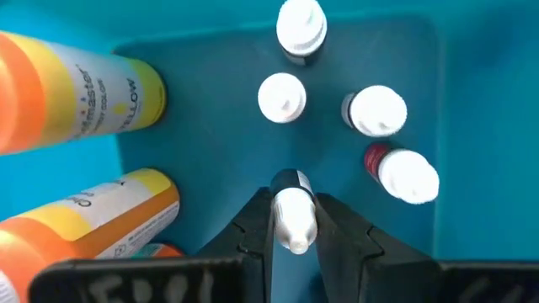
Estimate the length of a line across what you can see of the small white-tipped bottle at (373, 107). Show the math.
Actual size: about 1.8 cm
Opposite edges: (373, 86), (373, 136)
Size in the image = 136 - 86 = 50 px
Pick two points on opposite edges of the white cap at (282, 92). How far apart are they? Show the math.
Actual size: about 1.7 cm
Opposite edges: (282, 72), (282, 122)
Size in the image = 122 - 72 = 50 px
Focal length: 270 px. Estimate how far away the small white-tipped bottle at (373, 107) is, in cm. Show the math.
Depth = focal length * actual size / size in the image = 270 * 1.8 / 50 = 9.7 cm
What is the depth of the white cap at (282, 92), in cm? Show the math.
Depth = focal length * actual size / size in the image = 270 * 1.7 / 50 = 9.2 cm
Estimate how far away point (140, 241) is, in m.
0.114
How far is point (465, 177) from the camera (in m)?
0.118
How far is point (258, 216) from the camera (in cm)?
7.8
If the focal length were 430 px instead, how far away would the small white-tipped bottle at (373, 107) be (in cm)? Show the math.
Depth = focal length * actual size / size in the image = 430 * 1.8 / 50 = 15.5 cm
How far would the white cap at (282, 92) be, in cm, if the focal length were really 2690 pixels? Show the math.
Depth = focal length * actual size / size in the image = 2690 * 1.7 / 50 = 91.5 cm
